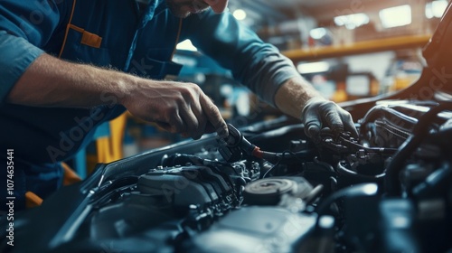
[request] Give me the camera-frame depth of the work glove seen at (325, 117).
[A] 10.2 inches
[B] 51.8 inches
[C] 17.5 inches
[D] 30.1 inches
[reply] B
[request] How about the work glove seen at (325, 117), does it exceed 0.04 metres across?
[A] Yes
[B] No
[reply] A
